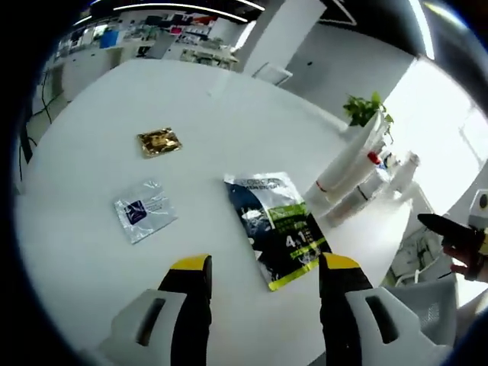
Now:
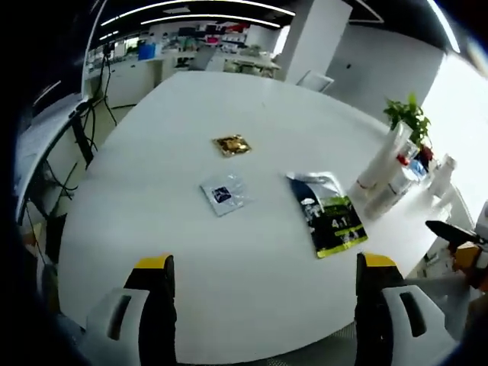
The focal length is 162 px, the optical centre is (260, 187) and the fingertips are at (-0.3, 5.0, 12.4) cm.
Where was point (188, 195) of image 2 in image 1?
[96, 215]
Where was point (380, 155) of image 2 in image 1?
[348, 152]
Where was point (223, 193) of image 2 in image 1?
[137, 210]
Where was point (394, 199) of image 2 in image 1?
[364, 204]
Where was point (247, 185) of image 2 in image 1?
[169, 196]
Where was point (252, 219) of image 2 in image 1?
[173, 245]
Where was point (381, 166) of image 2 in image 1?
[348, 165]
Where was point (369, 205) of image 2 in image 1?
[332, 212]
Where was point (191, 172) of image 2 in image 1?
[105, 182]
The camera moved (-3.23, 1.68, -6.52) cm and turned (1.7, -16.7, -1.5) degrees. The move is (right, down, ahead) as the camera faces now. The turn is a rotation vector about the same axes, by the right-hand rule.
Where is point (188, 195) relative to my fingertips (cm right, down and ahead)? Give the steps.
Match in image 1: (96, 215)
Lens distortion: too large to triangulate
Estimated depth ~ 21.6 cm
Right of the camera ~ -10.3 cm
Down from the camera ~ 1.2 cm
From the fingertips = (right, down, depth) - fingertips = (-10.3, 1.2, 21.6) - (-0.3, 5.0, 12.4) = (-10.0, -3.8, 9.2) cm
Between the fingers? no
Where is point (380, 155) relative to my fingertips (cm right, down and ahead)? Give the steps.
Match in image 1: (348, 152)
Lens distortion: too large to triangulate
Estimated depth ~ 22.5 cm
Right of the camera ~ 21.4 cm
Down from the camera ~ -5.7 cm
From the fingertips = (right, down, depth) - fingertips = (21.4, -5.7, 22.5) - (-0.3, 5.0, 12.4) = (21.7, -10.7, 10.1) cm
Between the fingers? no
